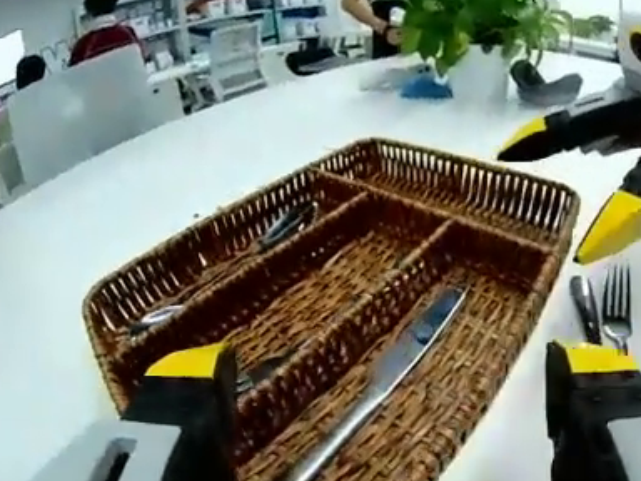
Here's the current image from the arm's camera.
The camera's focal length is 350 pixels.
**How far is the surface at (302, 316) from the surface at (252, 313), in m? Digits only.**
0.037

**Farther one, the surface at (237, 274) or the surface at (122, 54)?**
surface at (122, 54)

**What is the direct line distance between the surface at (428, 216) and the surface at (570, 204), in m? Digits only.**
0.125

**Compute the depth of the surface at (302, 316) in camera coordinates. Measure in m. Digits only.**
0.252

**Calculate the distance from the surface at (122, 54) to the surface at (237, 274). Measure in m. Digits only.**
0.890

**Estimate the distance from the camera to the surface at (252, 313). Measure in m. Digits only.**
0.255

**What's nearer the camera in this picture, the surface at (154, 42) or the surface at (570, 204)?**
surface at (570, 204)

